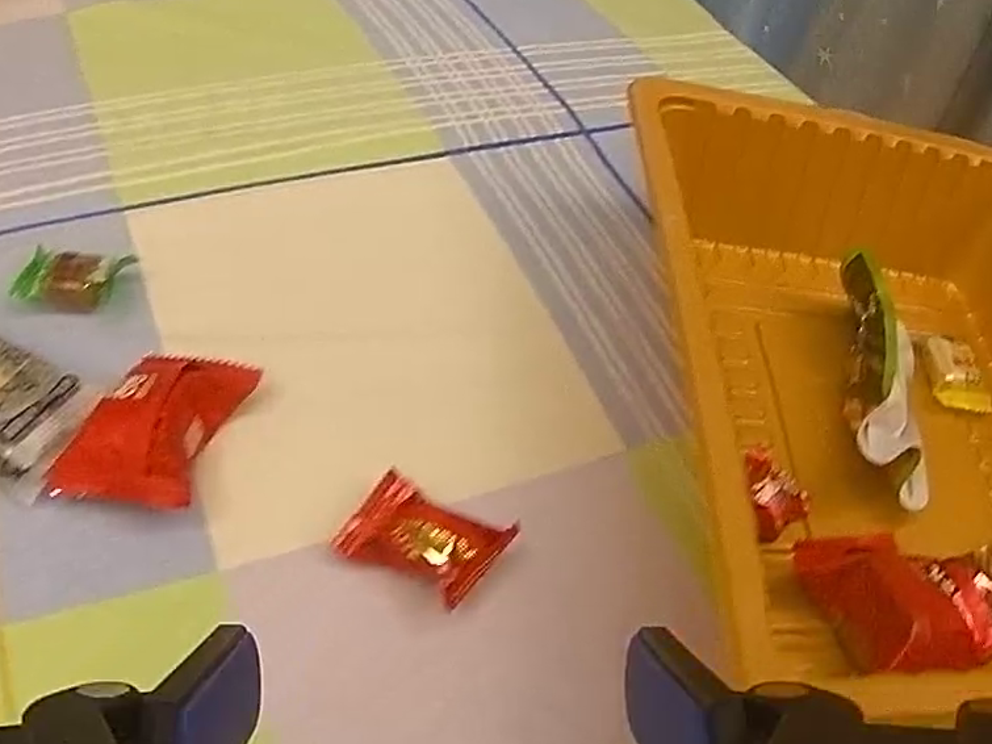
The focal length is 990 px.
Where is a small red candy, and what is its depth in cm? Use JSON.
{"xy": [393, 527], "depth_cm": 29.8}
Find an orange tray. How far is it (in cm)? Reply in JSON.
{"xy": [766, 195], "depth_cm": 40.7}
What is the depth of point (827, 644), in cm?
30.1
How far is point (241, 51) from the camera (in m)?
0.468
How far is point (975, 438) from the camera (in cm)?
37.1
